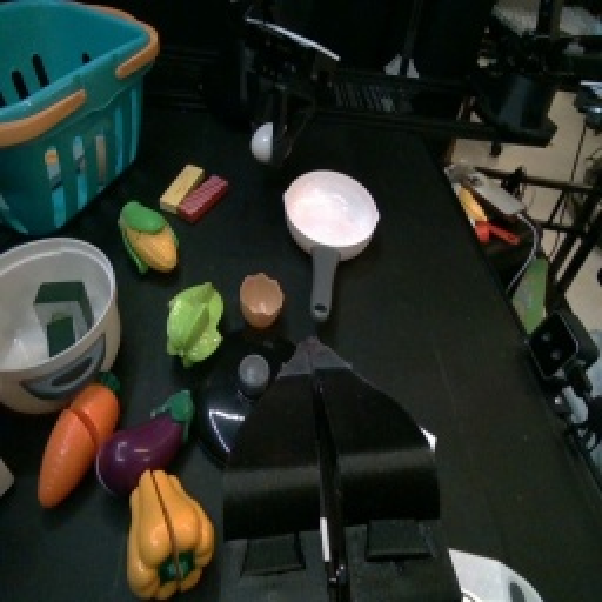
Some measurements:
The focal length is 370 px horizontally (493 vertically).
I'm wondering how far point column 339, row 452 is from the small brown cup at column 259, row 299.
30.6 centimeters
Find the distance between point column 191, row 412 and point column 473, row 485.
23.7 centimeters
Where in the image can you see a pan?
column 328, row 212
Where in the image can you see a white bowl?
column 17, row 382
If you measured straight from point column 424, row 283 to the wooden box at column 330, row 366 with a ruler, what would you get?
This image doesn't seem to have a wooden box in it.
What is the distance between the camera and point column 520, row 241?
85.9 centimeters
